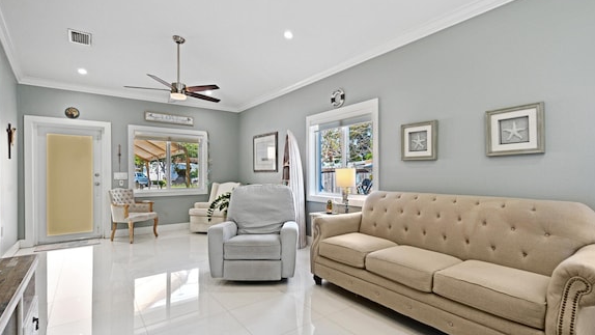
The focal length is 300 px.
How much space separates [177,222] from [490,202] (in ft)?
18.6

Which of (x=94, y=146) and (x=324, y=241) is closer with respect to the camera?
(x=324, y=241)

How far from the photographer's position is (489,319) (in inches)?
69.5

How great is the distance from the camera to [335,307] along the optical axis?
8.62ft

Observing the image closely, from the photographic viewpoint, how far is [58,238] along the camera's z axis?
5.28 metres

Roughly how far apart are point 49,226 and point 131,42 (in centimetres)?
366

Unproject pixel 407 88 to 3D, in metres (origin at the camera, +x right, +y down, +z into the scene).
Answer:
(1.26, -0.89, 3.43)

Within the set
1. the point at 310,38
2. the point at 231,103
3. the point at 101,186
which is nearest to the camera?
the point at 310,38

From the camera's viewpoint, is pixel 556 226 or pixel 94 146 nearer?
pixel 556 226

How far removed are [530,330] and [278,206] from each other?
2.62 metres

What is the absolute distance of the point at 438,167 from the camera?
10.2ft

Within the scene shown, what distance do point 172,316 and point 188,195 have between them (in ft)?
13.9

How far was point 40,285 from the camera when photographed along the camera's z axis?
3.21 m

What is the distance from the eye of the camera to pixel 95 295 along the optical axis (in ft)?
9.72

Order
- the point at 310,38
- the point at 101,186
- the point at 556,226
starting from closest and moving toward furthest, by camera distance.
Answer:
the point at 556,226 < the point at 310,38 < the point at 101,186

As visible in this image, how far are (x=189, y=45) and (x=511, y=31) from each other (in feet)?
11.2

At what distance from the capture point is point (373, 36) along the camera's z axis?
350 cm

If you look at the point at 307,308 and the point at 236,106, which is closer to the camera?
the point at 307,308

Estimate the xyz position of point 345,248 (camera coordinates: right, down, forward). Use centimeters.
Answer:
(45, 75, 279)

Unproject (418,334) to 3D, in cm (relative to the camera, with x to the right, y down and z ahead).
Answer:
(88, 122, 217)

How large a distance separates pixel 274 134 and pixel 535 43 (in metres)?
4.14

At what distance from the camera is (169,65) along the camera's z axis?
4.46 metres

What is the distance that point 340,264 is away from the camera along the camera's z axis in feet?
9.41
